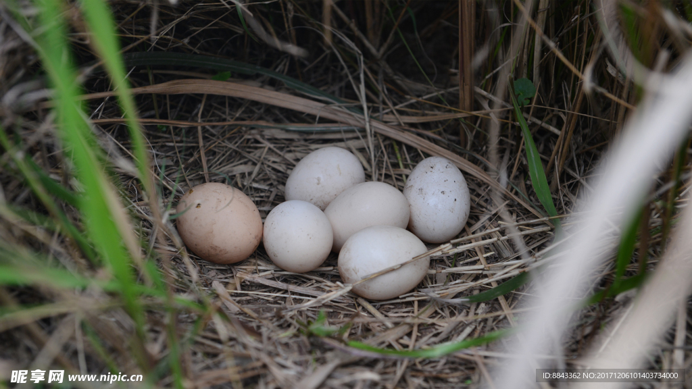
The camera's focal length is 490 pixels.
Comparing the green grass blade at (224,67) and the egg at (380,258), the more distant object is the green grass blade.
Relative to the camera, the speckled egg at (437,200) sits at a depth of 31.9 cm.
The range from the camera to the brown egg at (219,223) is 29.6 cm.
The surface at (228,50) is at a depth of 37.5 cm.
